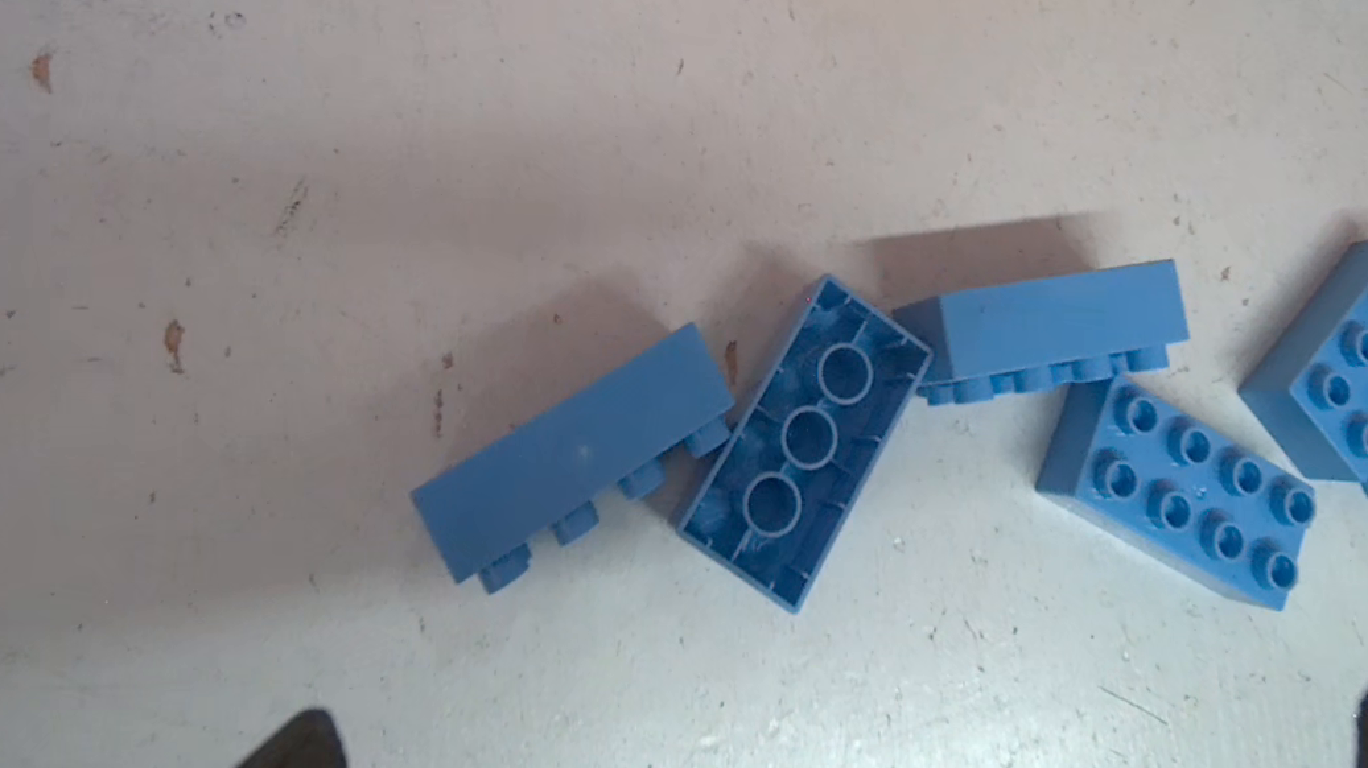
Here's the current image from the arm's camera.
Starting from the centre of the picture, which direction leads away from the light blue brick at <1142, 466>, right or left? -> Left.
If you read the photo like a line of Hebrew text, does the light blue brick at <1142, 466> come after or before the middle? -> Before.
